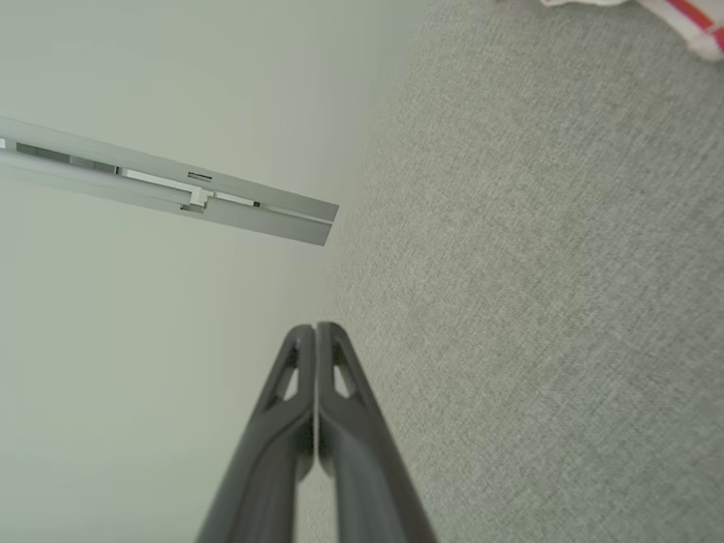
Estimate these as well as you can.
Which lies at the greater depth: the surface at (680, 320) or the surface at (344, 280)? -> The surface at (344, 280).
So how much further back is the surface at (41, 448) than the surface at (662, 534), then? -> About 766 millimetres.
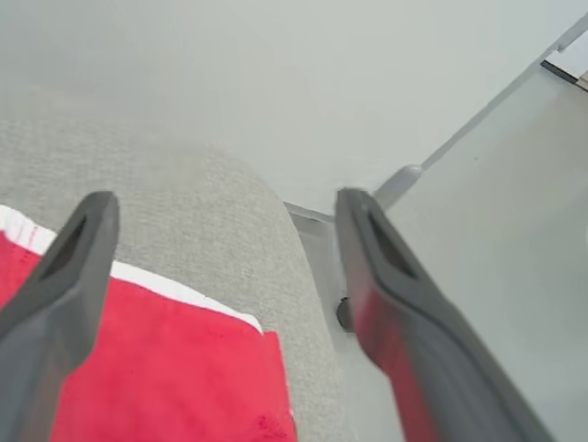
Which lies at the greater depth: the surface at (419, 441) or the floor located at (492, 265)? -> The floor located at (492, 265).
